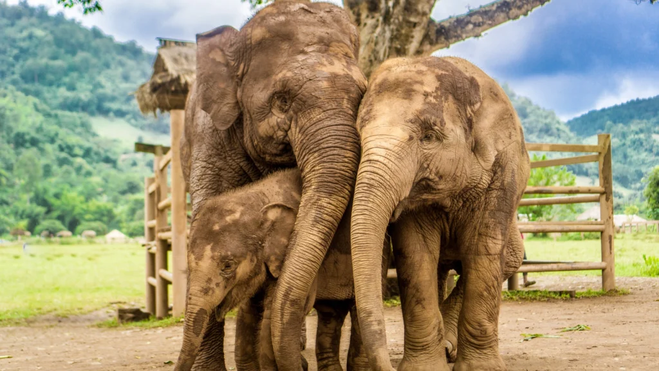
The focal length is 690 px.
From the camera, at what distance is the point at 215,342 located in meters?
5.16

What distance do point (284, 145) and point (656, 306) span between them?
6105mm

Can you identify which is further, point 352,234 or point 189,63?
point 189,63

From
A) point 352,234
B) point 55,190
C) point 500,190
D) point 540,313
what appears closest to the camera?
point 352,234

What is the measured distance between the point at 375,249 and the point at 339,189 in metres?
0.54

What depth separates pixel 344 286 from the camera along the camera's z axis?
4422 millimetres

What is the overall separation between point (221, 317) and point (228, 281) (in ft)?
1.23

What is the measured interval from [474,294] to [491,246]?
0.32 metres

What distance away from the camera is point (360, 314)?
351cm

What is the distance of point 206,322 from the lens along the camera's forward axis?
13.6 ft

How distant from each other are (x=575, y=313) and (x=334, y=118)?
5414mm

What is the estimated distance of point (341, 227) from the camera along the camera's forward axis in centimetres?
438

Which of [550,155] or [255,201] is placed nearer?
[255,201]

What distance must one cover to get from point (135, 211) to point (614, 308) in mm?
68245

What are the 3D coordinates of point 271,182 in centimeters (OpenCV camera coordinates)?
(-37, -2, 438)

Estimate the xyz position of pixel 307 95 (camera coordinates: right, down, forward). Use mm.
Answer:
(-139, -566, 4297)

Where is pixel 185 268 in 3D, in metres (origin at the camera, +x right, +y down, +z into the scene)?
(-1.85, 1.06, 8.77)

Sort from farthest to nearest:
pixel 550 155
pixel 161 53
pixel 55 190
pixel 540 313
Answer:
pixel 55 190 > pixel 550 155 > pixel 161 53 > pixel 540 313

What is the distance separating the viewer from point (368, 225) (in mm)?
3611

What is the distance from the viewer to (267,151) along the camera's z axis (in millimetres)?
4652

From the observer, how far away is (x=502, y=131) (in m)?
4.36

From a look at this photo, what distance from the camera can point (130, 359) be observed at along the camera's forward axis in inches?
250
